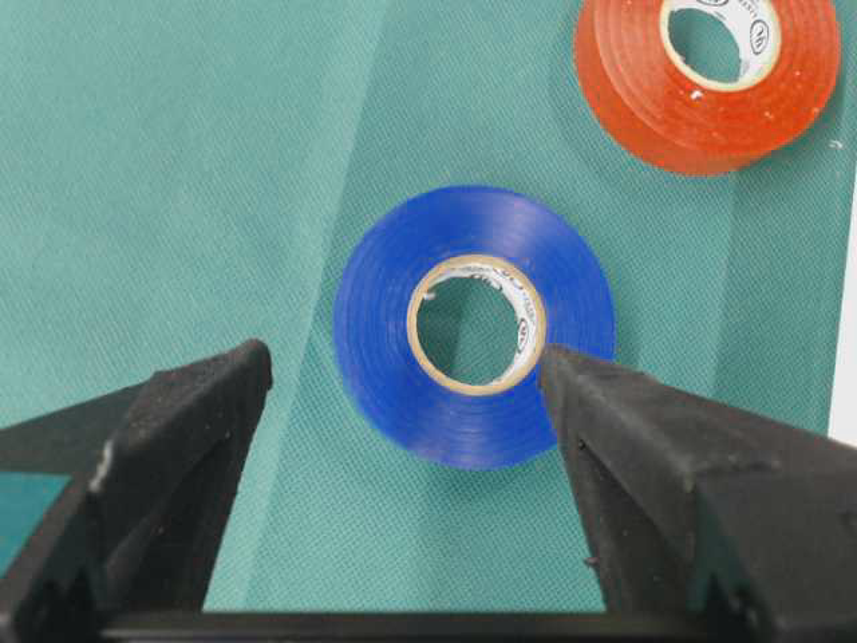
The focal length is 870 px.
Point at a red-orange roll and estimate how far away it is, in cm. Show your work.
Pixel: (688, 123)
Edges: (581, 87), (833, 87)
Size in the image = 833 - 581 = 252 px
True size ≈ 7.2 cm
Depth = focal length * true size / size in the image = 870 * 7.2 / 252 = 24.9 cm
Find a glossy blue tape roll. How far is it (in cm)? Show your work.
Pixel: (492, 235)
Edges: (394, 440), (546, 208)
Size in the image = sqrt((546 - 394)^2 + (440 - 208)^2) = 277 px
True size ≈ 7.4 cm
Depth = focal length * true size / size in the image = 870 * 7.4 / 277 = 23.2 cm
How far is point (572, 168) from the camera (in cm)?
25.5
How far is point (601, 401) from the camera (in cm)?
12.4
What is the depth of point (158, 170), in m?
0.238
